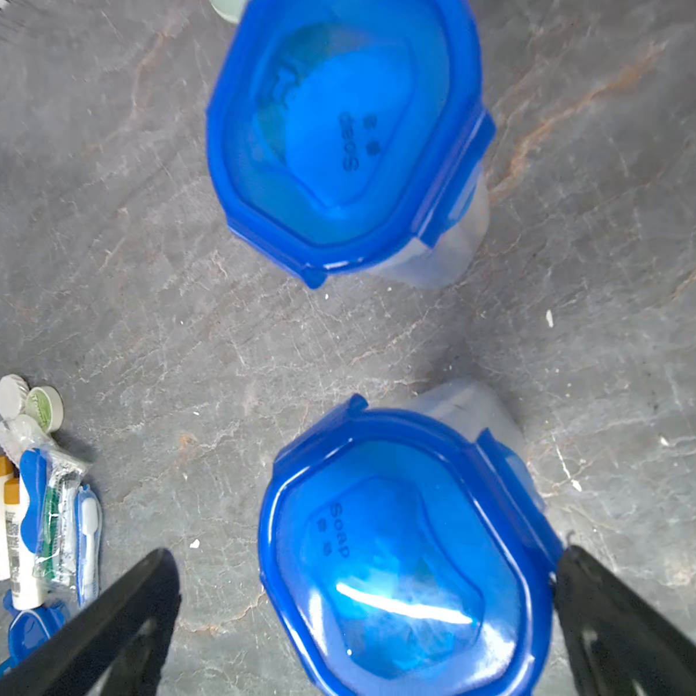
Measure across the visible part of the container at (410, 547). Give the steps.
Physical size: about 8.6 cm
Edge pixels: (258, 539), (557, 536)
Size in the image = sqrt((557 - 258)^2 + (539 - 536)^2) = 299 px
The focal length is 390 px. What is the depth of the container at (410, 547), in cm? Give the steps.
Distance from the camera = focal length * physical size / size in the image = 390 * 8.6 / 299 = 11.2 cm
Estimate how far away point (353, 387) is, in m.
0.270
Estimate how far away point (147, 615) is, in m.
0.082
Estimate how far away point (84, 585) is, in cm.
37.1
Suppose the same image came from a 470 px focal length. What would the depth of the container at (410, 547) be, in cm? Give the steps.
Distance from the camera = focal length * physical size / size in the image = 470 * 8.6 / 299 = 13.5 cm
